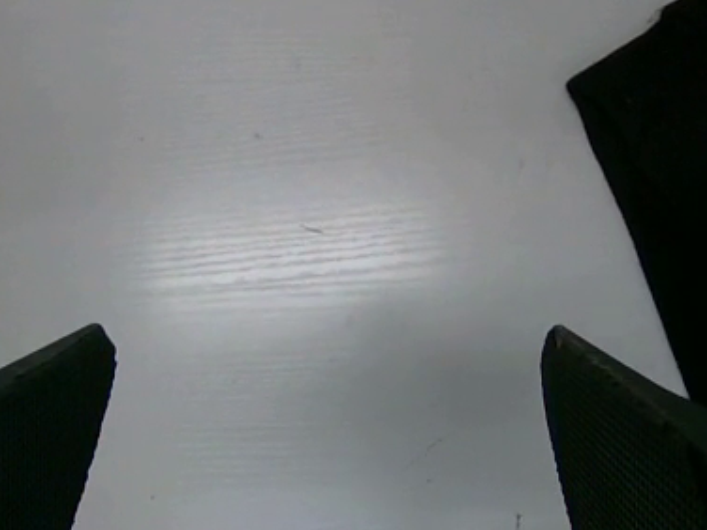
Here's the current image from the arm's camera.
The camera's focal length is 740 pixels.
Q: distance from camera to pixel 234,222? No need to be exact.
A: The depth is 15 inches.
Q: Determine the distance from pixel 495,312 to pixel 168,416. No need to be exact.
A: Looks like 7 inches.
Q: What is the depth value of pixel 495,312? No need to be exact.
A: Roughly 15 inches.
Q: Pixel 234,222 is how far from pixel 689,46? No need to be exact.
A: Somewhere around 10 inches.
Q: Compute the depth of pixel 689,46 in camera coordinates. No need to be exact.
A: It's about 15 inches away.
